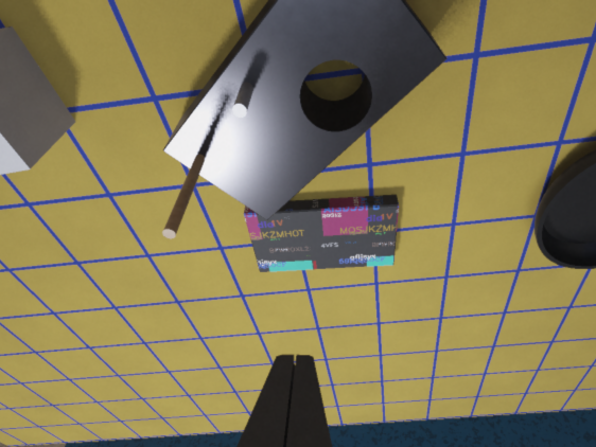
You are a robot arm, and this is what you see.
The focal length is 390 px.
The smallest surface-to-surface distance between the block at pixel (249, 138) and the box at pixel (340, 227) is 1.1 centimetres.
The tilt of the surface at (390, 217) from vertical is 89 degrees.
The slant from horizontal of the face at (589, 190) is 0 degrees.
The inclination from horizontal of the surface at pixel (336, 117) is 90 degrees.
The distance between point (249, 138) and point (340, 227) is 8.2 centimetres.
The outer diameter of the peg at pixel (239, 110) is 0.5 centimetres.
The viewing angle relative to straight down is 40 degrees.
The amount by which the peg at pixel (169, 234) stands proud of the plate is 5.0 centimetres.
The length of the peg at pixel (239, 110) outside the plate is 2.0 centimetres.
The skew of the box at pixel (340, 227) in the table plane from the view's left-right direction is 7 degrees.
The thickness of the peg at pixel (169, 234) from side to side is 0.4 centimetres.
